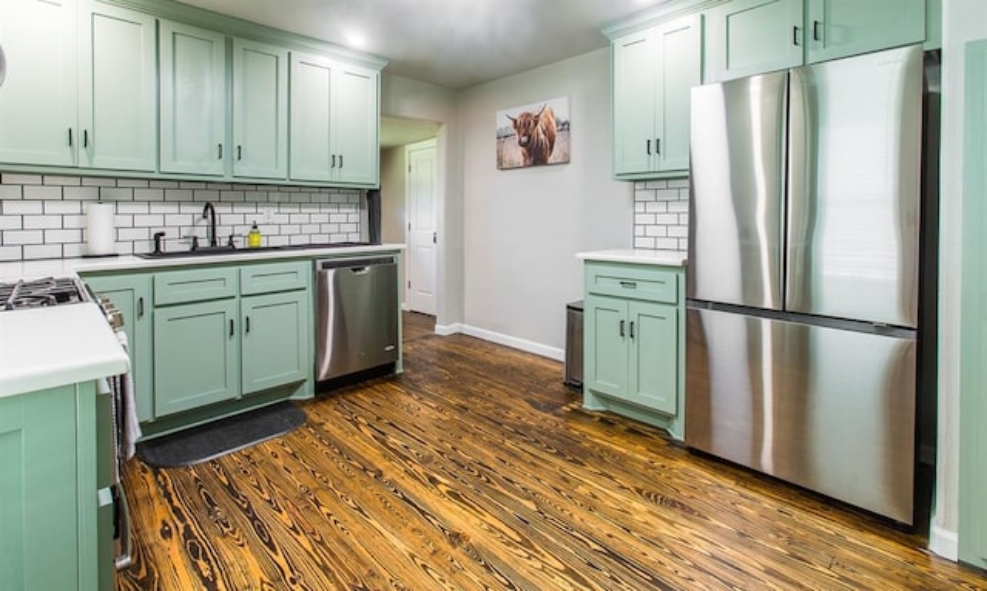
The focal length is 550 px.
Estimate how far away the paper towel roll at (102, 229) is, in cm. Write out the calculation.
Edge pixels: (100, 202), (100, 256)
Actual size ≈ 29.6 cm
Size in the image = 256 − 202 = 54 px
Distance from the camera = focal length × actual size ÷ size in the image = 550 × 29.6 ÷ 54 = 301.5 cm
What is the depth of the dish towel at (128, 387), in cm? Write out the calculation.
Edge pixels: (119, 331), (134, 455)
Actual size ≈ 36.7 cm
Size in the image = √((134 − 119)² + (455 − 331)²) = 125 px
Distance from the camera = focal length × actual size ÷ size in the image = 550 × 36.7 ÷ 125 = 161.5 cm
